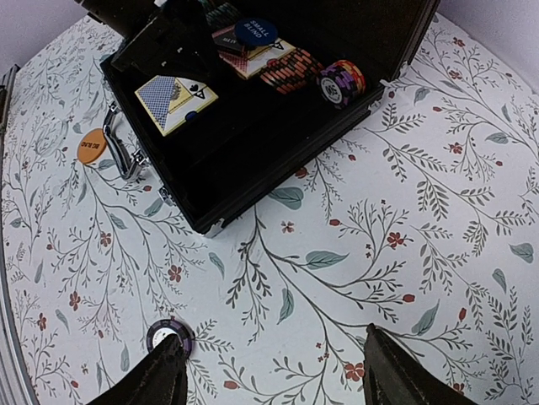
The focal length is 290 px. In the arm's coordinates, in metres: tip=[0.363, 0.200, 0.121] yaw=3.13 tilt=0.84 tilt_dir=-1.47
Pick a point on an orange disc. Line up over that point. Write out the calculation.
Orange disc: pixel (93, 147)
Going straight down, the gripper lands at: (294, 330)
Gap right in the picture ≈ -0.227 m
Gap up in the picture ≈ 0.189 m
Picture right, in the arm's axes = (cos(yaw), sin(yaw)) = (cos(3.13), sin(3.13)) = (-1.000, 0.012)
Picture up, in the arm's axes = (-sin(yaw), cos(yaw)) = (-0.012, -1.000)
Move = gap right × picture right + gap up × picture up = -0.227 × (-1.000, 0.012) + 0.189 × (-0.012, -1.000) = (0.225, -0.192) m
Target = tip + move = (0.363, 0.200) + (0.225, -0.192) = (0.588, 0.008) m
Length of the move = √(0.225² + (-0.192)²) = 0.296 m
Lined up already (within 0.02 m)? 0.296 ≥ 0.02, so no
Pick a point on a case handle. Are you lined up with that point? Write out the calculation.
Case handle: pixel (130, 169)
Going straight down, the gripper lands at: (294, 330)
Gap right in the picture ≈ -0.149 m
Gap up in the picture ≈ 0.141 m
Picture right, in the arm's axes = (cos(yaw), sin(yaw)) = (cos(3.13), sin(3.13)) = (-1.000, 0.012)
Picture up, in the arm's axes = (-sin(yaw), cos(yaw)) = (-0.012, -1.000)
Move = gap right × picture right + gap up × picture up = -0.149 × (-1.000, 0.012) + 0.141 × (-0.012, -1.000) = (0.147, -0.143) m
Target = tip + move = (0.363, 0.200) + (0.147, -0.143) = (0.510, 0.057) m
Length of the move = √(0.147² + (-0.143)²) = 0.205 m
Lined up (within 0.02 m)? 0.205 ≥ 0.02, so no
